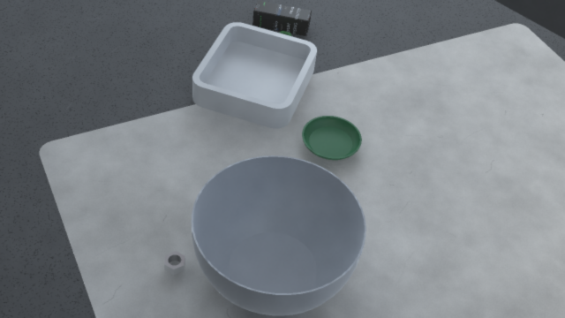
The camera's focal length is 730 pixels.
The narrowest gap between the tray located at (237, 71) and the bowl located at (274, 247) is 0.10 m.
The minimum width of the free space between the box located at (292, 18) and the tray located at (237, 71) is 0.03 m.
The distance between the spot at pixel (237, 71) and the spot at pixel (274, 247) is 0.23 m.
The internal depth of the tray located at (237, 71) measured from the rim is 0.02 m.
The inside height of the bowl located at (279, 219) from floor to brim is 0.06 m.
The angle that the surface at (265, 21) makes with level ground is 90 deg.
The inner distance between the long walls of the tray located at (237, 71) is 0.09 m.
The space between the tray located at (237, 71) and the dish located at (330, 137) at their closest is 0.02 m.
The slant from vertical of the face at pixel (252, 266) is 90 deg.
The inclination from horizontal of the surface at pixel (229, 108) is 90 deg.
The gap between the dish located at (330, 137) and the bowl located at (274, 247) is 0.07 m.
